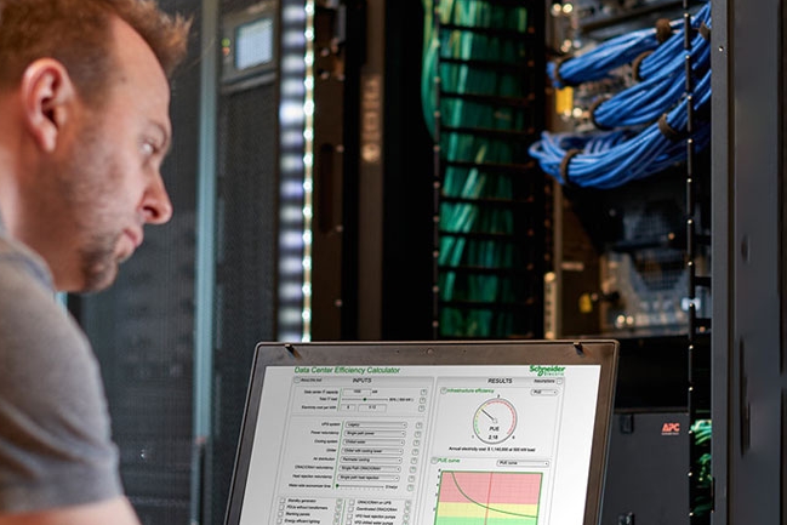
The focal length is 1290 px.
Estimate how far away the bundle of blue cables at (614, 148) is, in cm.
186.4
